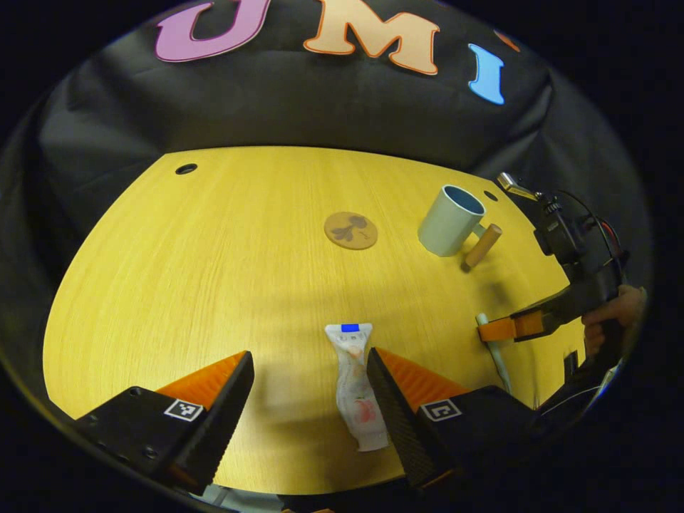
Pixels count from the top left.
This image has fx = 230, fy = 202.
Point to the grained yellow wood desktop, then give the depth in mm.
x=199, y=285, 226 mm
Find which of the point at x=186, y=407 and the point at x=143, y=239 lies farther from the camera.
The point at x=143, y=239 is more distant.
